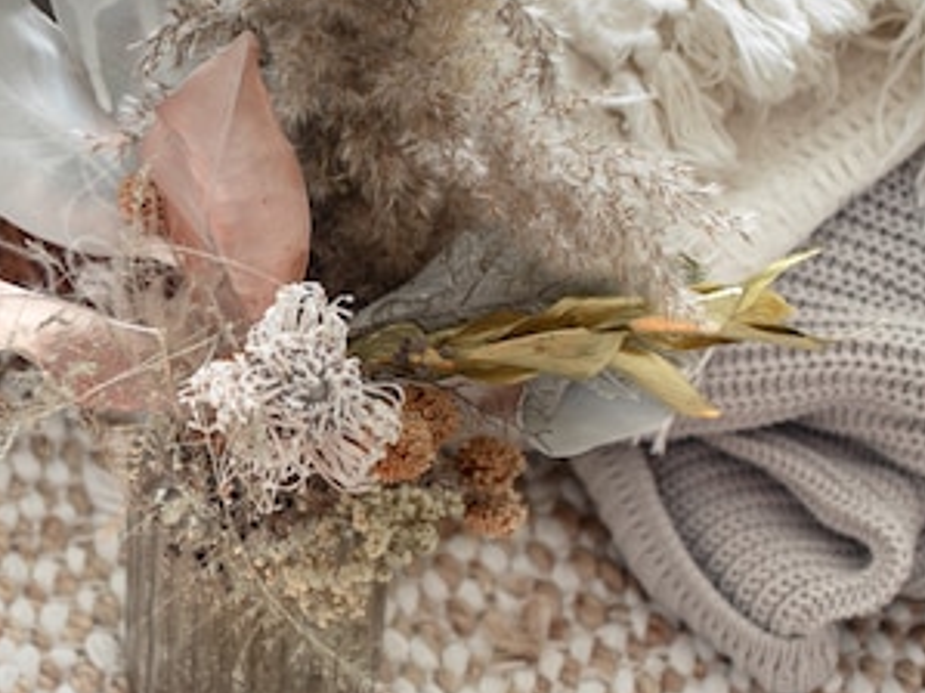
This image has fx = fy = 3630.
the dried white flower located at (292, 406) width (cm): 8
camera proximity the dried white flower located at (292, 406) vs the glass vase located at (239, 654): dried white flower
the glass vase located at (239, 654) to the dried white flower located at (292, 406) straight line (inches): 9
